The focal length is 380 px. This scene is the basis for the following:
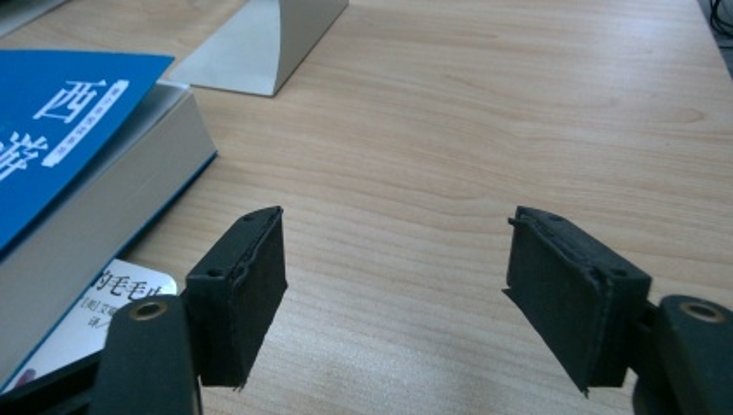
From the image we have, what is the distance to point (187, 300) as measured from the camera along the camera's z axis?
0.066 metres

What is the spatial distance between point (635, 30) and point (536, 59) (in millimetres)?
81

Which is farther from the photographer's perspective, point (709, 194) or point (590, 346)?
point (709, 194)

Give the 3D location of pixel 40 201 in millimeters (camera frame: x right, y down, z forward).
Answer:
(-107, -2, 123)

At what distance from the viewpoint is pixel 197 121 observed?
0.181 m

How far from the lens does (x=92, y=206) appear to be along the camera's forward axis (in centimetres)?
13.8

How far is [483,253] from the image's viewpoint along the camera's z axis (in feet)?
0.511

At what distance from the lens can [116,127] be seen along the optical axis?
0.140 meters

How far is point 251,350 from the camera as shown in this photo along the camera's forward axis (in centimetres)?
7.3

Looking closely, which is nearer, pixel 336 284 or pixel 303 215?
pixel 336 284

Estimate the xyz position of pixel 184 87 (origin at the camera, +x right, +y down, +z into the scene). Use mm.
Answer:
(-82, -54, 170)

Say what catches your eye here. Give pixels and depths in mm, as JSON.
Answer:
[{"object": "pale wood tabletop", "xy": [483, 111], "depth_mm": 212}]

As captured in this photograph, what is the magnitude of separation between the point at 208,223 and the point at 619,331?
161mm

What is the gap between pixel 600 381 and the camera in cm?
6.8

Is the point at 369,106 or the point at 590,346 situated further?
the point at 369,106

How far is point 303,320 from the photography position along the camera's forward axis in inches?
5.62

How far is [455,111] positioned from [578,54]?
0.101 meters
